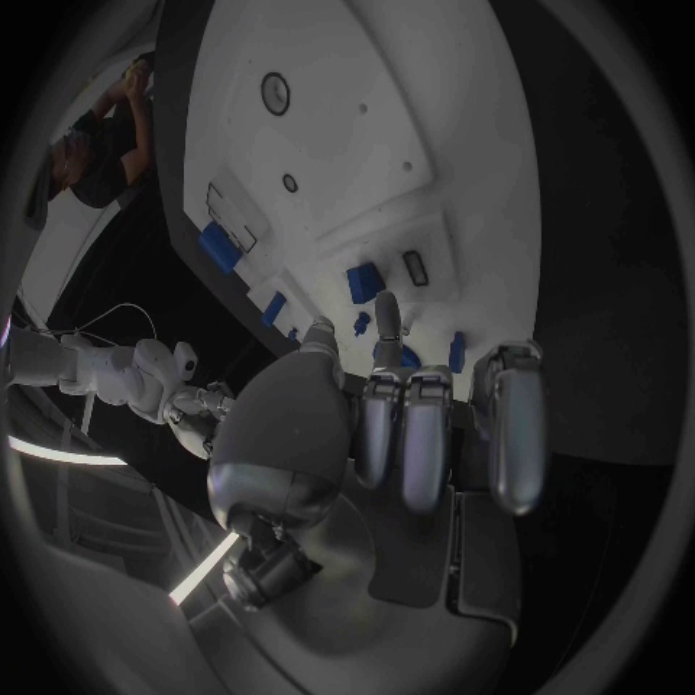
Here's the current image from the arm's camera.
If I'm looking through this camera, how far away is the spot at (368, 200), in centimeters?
approx. 9.7 cm
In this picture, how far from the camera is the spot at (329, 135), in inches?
approx. 3.0 in
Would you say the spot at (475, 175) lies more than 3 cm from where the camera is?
yes
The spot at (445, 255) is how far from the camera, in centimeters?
approx. 9.8 cm
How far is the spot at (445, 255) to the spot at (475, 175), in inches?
approx. 1.6 in
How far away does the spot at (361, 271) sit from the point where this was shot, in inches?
approx. 5.1 in
